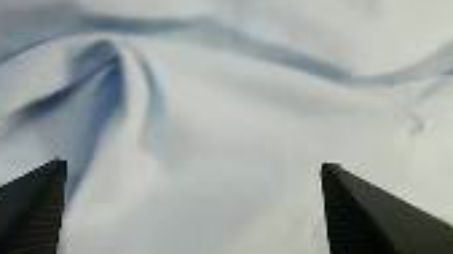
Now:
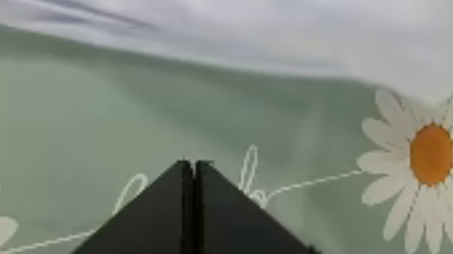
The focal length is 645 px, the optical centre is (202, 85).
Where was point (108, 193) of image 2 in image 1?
out of view
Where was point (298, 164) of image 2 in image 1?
out of view
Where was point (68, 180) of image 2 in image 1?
out of view
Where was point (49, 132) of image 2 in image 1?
out of view
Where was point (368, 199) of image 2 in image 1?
out of view
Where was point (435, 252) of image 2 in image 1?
out of view
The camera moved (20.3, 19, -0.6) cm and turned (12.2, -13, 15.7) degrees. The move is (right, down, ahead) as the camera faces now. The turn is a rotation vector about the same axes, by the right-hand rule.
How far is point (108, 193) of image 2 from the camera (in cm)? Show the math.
Same point in image 1: out of view, so can't triangulate
Depth by eye: about 30.3 cm
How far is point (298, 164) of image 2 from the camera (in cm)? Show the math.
Same point in image 1: out of view, so can't triangulate
Depth by eye: about 35.5 cm
